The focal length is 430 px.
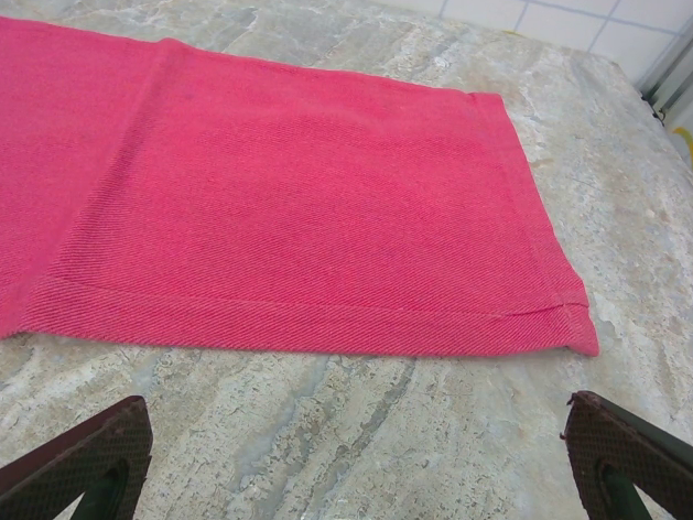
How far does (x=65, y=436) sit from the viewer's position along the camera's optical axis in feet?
0.240

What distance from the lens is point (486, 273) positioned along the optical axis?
0.216 m

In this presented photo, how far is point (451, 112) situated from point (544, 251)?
125mm

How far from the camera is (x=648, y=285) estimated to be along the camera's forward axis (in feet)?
0.767

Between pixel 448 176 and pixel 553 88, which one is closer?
pixel 448 176

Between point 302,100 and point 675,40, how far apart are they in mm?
389

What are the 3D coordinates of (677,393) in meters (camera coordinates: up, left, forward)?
(-0.061, -0.151, 0.194)

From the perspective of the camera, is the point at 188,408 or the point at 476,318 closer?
the point at 188,408

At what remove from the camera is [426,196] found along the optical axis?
9.56 inches

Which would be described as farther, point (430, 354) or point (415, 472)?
point (430, 354)

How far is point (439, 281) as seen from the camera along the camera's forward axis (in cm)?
20.7

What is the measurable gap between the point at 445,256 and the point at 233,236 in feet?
0.341

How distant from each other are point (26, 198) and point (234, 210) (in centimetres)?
9.0

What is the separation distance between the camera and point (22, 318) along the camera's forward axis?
160 millimetres

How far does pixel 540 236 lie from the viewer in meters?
0.241

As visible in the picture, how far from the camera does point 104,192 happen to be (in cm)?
20.2

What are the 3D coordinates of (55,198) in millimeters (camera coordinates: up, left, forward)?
(28, 131, 195)

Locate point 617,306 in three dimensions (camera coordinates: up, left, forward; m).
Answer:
(-0.024, -0.140, 0.220)

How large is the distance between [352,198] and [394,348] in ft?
0.285

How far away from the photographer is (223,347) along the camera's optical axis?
0.167 m

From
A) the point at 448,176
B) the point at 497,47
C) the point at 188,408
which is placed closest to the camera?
the point at 188,408

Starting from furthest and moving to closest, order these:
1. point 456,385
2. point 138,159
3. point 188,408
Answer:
point 138,159 → point 456,385 → point 188,408

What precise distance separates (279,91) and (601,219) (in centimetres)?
21.6
